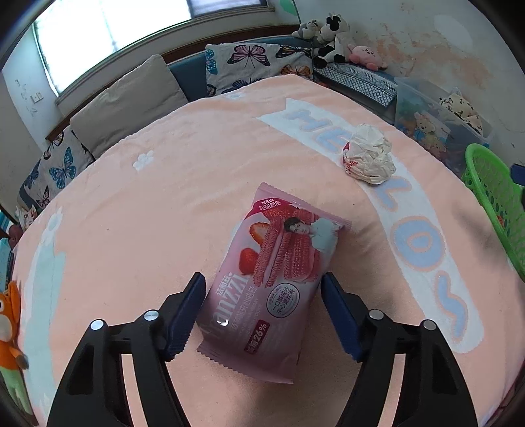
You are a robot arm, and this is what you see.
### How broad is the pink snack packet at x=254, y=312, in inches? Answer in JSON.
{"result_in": 2.2}

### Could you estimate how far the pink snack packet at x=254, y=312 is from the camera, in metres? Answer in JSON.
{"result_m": 0.100}

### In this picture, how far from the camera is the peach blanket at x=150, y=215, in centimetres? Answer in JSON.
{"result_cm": 19.2}

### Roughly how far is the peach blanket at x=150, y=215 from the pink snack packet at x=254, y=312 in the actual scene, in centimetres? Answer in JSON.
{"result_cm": 15.7}

